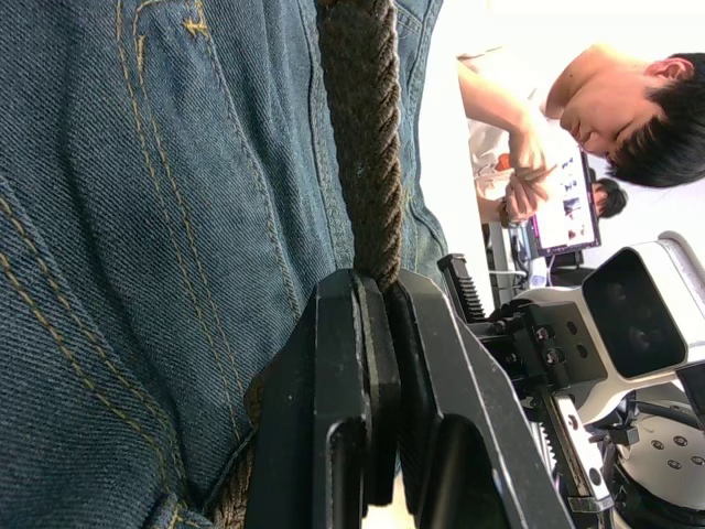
<question>How distant is pixel [84, 207] from pixel [30, 218]? In centimeters, please. Number only.</question>
<answer>1.2</answer>
<question>What is the distance between the camera and pixel [199, 305]? In centimeters, please. Number only.</question>
<answer>13.1</answer>
<question>How far from the camera would you say pixel [84, 207] is? In centimeters, please. Number only.</question>
<answer>10.5</answer>
<question>If you measured from the camera, would pixel [152, 276] or pixel [250, 255] be closer?</question>
<answer>pixel [152, 276]</answer>
<question>Between pixel [30, 218] and pixel [458, 175], which is at greater depth?</question>
<answer>pixel [458, 175]</answer>
<question>Please tell me the depth of pixel [110, 257] as seen from the camera. In centimeters, please. Number only.</question>
<answer>10.7</answer>
<question>How far is it from pixel [250, 255] over to pixel [110, 257]? In centimeters, please. Number only.</question>
<answer>5.3</answer>
